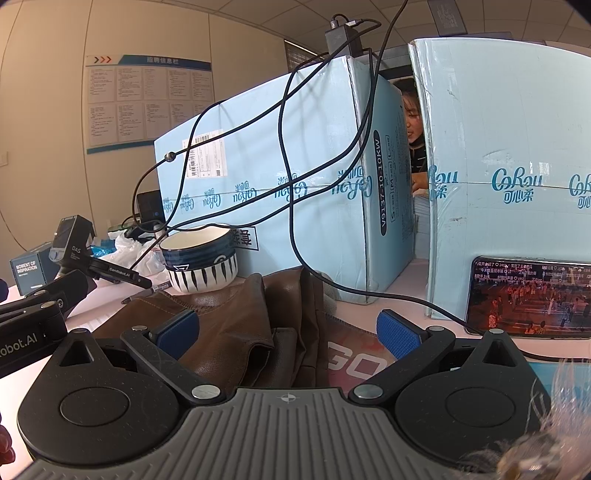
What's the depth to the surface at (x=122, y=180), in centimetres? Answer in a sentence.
Looking through the camera, the surface at (x=122, y=180) is about 159.7 centimetres away.

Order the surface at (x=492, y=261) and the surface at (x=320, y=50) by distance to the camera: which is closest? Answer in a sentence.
Of the surface at (x=492, y=261) and the surface at (x=320, y=50), nearest the camera position is the surface at (x=492, y=261).

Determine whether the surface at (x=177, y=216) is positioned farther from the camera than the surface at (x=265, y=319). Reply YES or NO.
YES

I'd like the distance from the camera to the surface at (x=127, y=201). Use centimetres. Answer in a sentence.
The surface at (x=127, y=201) is at a depth of 164.6 centimetres.

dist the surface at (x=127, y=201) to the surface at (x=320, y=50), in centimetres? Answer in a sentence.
From the surface at (x=127, y=201) to the surface at (x=320, y=50) it is 319.2 centimetres.

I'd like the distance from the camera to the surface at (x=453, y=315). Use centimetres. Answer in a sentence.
The surface at (x=453, y=315) is at a depth of 22.1 centimetres.

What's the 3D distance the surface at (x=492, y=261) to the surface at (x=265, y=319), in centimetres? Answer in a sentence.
The direct distance between the surface at (x=492, y=261) and the surface at (x=265, y=319) works out to 19.7 centimetres.

